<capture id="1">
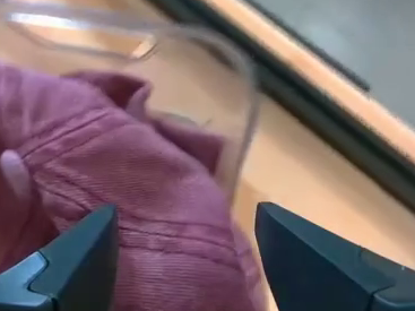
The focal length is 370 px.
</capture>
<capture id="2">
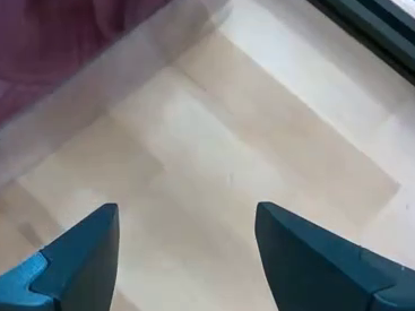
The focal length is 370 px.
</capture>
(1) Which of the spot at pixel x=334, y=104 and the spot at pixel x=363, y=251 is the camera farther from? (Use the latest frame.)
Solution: spot at pixel x=334, y=104
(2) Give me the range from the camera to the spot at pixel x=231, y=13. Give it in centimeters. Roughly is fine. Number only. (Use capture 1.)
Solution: 25
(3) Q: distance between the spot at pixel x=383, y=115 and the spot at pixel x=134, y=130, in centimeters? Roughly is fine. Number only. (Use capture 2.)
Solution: 15
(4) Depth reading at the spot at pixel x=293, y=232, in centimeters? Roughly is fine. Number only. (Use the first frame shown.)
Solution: 9
